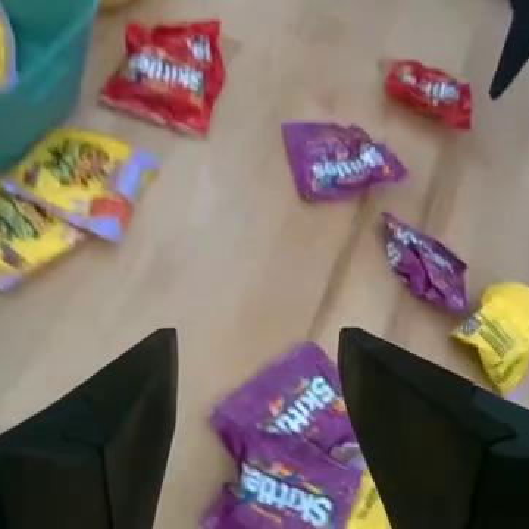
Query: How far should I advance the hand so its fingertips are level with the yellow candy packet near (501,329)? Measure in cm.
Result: 18.4 cm from the fingertips.
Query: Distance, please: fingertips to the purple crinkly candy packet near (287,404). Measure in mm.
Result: 181 mm away.
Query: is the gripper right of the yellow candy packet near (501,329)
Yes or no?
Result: No
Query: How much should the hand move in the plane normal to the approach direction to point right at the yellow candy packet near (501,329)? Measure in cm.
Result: The gripper should go 17.9 cm to the right and 8.9 cm down.
